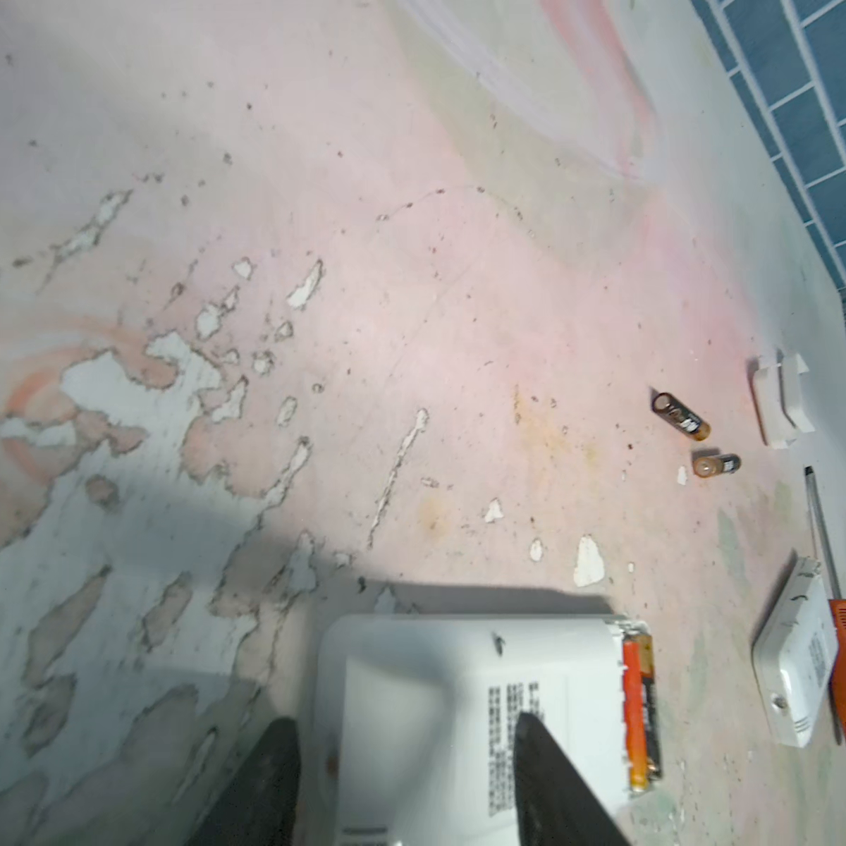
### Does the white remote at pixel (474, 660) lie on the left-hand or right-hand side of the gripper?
It's right for the white remote at pixel (474, 660).

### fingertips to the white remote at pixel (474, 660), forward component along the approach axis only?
About 19 mm along the axis.

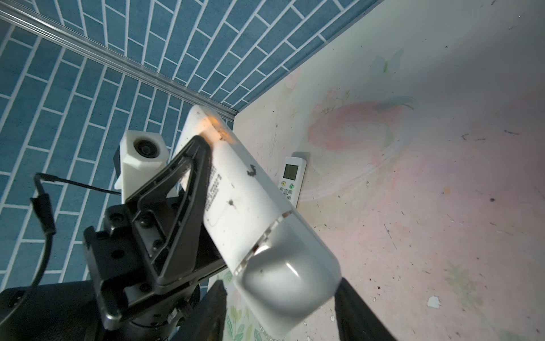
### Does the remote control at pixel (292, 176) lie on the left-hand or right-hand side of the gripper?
It's right for the remote control at pixel (292, 176).

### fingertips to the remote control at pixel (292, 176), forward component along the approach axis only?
About 272 mm along the axis.

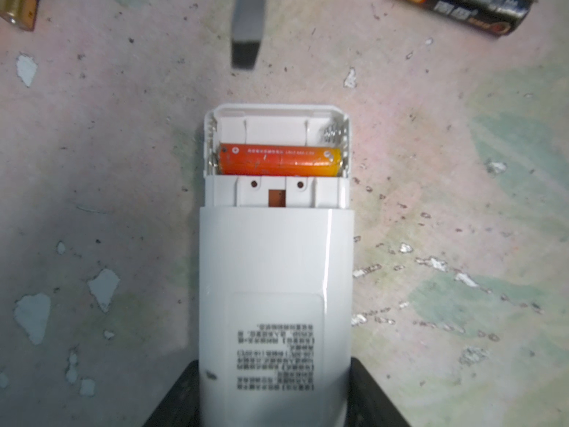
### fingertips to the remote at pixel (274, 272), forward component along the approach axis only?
About 6 mm along the axis.

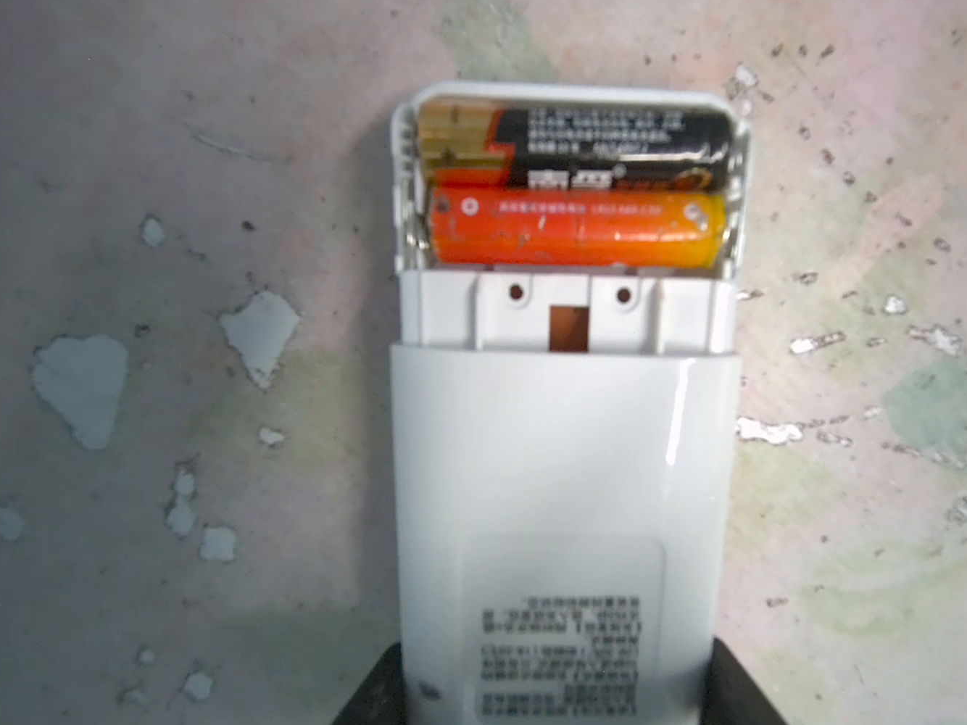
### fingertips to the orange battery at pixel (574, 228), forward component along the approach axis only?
About 12 mm along the axis.

